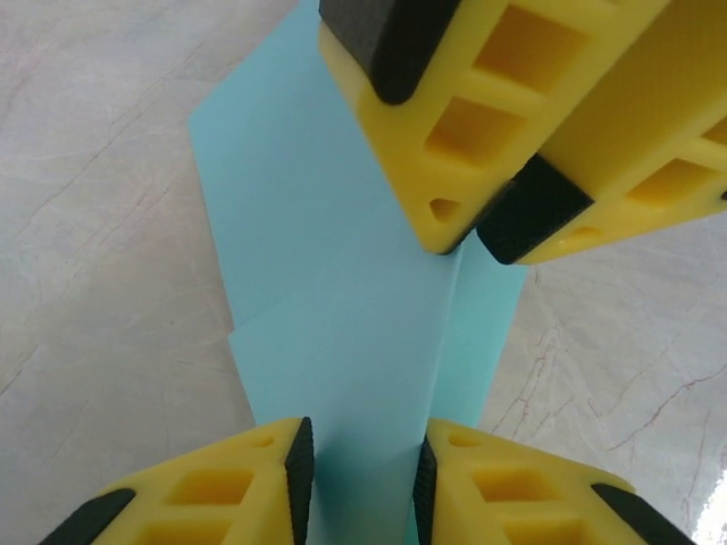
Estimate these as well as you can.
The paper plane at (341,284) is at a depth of 0.11 m.
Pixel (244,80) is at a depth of 0.18 m.
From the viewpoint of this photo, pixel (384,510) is 0.09 m away.
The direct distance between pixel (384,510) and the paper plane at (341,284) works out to 0.05 m.
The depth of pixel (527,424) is 0.12 m.
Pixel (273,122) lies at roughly 0.16 m from the camera.
